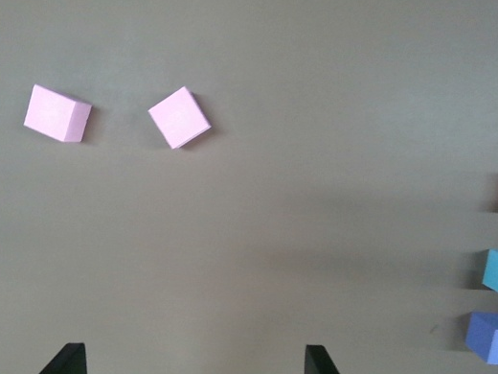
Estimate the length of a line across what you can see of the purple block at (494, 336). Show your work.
Real size ≈ 7.9 cm
Opposite edges: (494, 314), (494, 363)
Apparent size = 363 − 314 = 49 px
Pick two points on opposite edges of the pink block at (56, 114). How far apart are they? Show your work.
Real size ≈ 6.0 cm
Opposite edges: (49, 135), (64, 96)
Apparent size = √((64 − 49)² + (135 − 96)²) = 42 px
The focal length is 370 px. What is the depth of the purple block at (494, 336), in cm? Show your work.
Distance from the camera = focal length × real size ÷ apparent size = 370 × 7.9 ÷ 49 = 59.7 cm
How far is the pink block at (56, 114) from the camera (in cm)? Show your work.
Distance from the camera = focal length × real size ÷ apparent size = 370 × 6.0 ÷ 42 = 52.9 cm
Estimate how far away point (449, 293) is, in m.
0.61
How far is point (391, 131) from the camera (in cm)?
56.2
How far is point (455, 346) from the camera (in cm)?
63.6
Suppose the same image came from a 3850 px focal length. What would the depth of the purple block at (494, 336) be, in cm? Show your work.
Distance from the camera = focal length × real size ÷ apparent size = 3850 × 7.9 ÷ 49 = 620.7 cm
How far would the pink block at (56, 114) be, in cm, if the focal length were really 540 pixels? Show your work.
Distance from the camera = focal length × real size ÷ apparent size = 540 × 6.0 ÷ 42 = 77.1 cm
